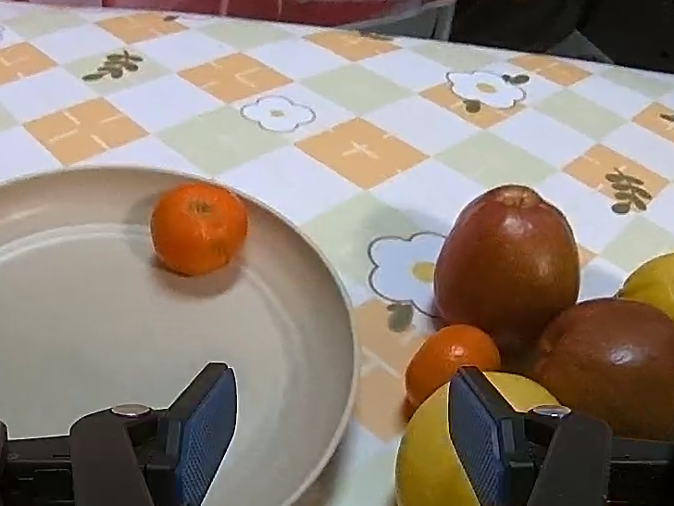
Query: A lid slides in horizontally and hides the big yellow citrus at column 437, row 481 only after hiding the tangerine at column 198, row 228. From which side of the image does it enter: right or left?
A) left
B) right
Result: A
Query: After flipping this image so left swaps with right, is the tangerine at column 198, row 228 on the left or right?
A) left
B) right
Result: B
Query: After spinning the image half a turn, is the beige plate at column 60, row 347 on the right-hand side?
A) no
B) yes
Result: B
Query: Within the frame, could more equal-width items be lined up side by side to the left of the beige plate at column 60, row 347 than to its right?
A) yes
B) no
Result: B
